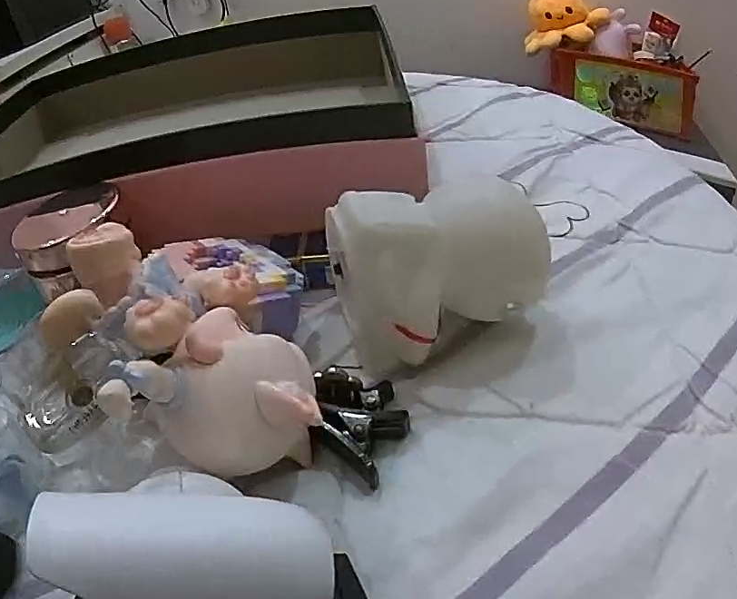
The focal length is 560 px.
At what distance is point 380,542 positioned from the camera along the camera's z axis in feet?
0.40

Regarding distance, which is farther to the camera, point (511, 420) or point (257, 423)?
point (511, 420)

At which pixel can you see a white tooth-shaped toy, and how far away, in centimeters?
[437, 271], 15.4 centimeters

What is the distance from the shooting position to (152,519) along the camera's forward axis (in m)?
0.08

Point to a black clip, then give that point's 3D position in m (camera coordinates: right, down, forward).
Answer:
(356, 426), at (-0.003, 0.032, 0.143)

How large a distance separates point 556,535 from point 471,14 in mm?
1359

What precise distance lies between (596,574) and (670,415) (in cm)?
5.8

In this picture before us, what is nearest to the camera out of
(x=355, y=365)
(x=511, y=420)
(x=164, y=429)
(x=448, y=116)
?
(x=164, y=429)

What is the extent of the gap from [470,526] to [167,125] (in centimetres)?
33.9

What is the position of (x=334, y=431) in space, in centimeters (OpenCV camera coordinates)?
(-0.9, 3.4, 14.2)

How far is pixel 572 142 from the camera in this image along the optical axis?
291mm

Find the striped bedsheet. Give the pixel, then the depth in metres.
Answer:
(637, 498), 0.127 metres

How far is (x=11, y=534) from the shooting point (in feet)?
0.40

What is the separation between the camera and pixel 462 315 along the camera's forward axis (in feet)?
0.54

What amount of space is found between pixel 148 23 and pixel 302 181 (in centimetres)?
146.3

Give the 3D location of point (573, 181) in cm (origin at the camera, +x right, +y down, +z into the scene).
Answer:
(10.0, -5.9, 25.5)

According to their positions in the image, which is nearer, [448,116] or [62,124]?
[448,116]

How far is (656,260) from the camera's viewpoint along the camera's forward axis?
0.21 meters

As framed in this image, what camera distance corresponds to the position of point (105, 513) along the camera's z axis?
8.3 centimetres

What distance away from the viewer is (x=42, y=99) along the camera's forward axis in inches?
15.14
